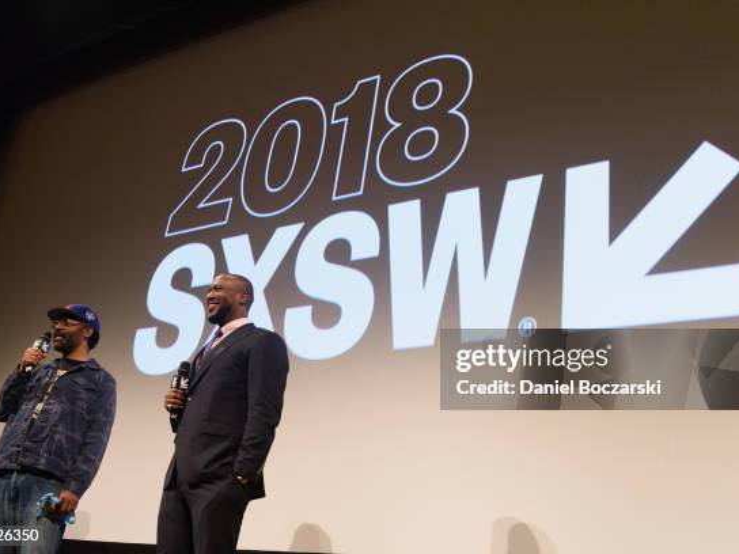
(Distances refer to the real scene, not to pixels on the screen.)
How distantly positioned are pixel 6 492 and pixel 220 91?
8.69ft

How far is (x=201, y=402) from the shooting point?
2.48 meters

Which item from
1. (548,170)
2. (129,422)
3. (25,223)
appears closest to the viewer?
(548,170)

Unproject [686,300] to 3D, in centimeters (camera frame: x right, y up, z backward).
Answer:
(110, -8, -295)

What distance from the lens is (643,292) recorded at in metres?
3.03

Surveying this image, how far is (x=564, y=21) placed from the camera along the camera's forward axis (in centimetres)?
357

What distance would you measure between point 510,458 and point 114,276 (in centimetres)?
253

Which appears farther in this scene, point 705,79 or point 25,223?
point 25,223

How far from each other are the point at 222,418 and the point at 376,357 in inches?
49.4

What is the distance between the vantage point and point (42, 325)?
16.2 ft

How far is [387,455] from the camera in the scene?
346 centimetres

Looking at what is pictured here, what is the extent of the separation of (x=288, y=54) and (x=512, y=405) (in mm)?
2291

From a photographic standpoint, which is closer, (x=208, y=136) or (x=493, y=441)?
(x=493, y=441)

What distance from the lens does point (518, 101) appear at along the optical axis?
359 centimetres

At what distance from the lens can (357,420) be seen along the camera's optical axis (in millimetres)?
3601

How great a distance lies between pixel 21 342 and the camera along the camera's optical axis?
5.00 meters

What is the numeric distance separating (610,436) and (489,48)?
1765 millimetres

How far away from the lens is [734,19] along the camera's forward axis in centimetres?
316

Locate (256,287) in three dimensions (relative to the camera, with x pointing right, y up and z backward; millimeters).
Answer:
(-538, -48, -4017)

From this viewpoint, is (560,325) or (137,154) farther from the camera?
(137,154)

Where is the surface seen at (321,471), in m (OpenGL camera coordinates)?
(-0.21, -0.83, -3.62)

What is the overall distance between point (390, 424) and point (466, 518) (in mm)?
504

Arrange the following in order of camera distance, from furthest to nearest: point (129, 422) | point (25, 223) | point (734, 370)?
1. point (25, 223)
2. point (129, 422)
3. point (734, 370)
